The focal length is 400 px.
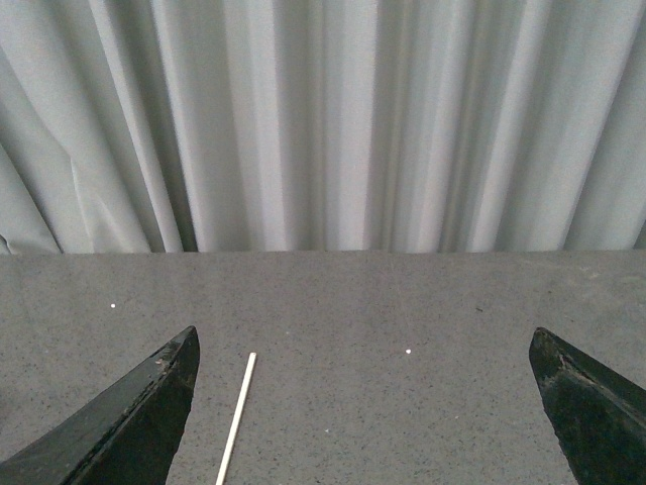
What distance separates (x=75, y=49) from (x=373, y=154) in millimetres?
433

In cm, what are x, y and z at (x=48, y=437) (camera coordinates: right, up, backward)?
(-4.4, -3.0, -6.4)

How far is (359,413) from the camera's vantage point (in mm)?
411

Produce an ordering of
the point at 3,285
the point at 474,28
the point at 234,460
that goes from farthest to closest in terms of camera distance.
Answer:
the point at 3,285
the point at 474,28
the point at 234,460

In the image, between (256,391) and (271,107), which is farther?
(271,107)

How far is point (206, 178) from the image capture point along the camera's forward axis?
2.079 feet

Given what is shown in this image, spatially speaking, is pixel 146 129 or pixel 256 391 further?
pixel 146 129

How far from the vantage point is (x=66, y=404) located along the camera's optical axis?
0.423 meters

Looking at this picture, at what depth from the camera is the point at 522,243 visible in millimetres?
732

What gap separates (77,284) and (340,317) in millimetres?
406

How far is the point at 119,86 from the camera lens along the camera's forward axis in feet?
1.746

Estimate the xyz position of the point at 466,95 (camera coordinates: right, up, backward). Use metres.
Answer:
(0.212, 0.225, -0.592)

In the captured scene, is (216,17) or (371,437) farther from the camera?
(216,17)

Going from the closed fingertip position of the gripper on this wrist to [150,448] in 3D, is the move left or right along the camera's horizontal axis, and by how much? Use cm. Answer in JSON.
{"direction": "left", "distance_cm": 4.1}

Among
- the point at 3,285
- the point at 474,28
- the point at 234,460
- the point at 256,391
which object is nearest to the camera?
the point at 234,460

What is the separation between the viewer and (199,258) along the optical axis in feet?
2.208

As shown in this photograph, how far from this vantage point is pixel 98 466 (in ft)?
0.203

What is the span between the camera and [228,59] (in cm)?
57.6

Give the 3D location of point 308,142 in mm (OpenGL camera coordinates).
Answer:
(-24, 166, -639)

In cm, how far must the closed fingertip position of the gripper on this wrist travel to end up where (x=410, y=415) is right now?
35.1

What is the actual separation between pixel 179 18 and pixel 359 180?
330 mm

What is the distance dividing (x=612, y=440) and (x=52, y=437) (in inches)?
3.84

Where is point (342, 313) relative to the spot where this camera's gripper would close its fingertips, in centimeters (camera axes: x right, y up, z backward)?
(1.8, -6.8, -44.9)

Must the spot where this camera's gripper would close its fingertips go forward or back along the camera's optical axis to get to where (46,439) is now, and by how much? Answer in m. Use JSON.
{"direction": "back", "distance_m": 0.037}

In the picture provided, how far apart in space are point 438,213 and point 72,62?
0.576 m

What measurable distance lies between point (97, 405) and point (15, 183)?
73.0 cm

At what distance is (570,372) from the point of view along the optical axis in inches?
3.30
